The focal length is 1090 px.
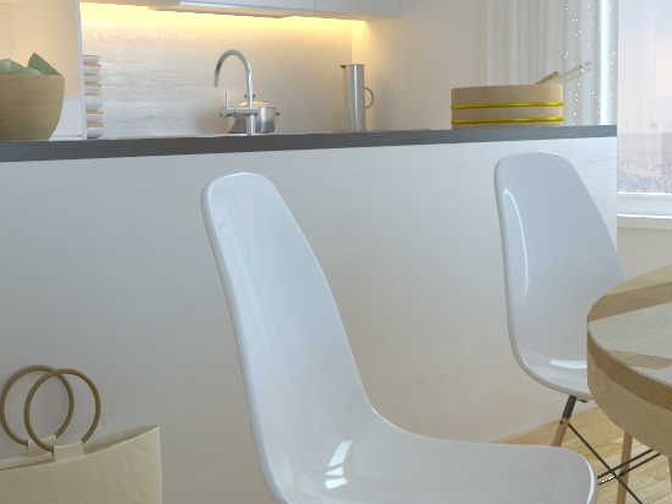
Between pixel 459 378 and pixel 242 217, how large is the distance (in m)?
1.80

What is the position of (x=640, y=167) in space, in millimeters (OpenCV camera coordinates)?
(1372, -381, 4874)

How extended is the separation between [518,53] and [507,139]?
1972 mm

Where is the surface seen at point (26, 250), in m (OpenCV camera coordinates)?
(-0.64, 0.00, 2.24)

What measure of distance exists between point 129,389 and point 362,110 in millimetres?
3577

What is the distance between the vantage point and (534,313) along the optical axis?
7.05 ft

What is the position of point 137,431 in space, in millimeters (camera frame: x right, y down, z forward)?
(-437, 395, 2398)

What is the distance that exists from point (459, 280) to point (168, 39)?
2.63 meters

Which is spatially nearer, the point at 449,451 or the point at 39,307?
the point at 449,451

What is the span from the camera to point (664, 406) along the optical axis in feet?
3.16

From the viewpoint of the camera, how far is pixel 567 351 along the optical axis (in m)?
2.20

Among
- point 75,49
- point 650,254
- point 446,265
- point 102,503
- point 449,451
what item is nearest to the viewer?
point 449,451

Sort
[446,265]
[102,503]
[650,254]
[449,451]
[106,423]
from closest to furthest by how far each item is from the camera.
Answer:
[449,451]
[102,503]
[106,423]
[446,265]
[650,254]

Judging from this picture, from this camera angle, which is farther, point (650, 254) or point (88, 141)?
point (650, 254)

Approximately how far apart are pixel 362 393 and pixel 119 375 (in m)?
0.87

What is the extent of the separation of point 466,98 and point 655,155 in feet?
5.22

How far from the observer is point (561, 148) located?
346 centimetres

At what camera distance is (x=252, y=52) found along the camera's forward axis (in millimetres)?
5588

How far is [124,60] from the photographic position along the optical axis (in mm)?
5089

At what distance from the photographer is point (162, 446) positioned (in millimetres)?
2503

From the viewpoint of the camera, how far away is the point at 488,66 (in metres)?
5.24

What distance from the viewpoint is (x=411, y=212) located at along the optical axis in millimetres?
3011

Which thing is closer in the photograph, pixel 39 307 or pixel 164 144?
pixel 39 307
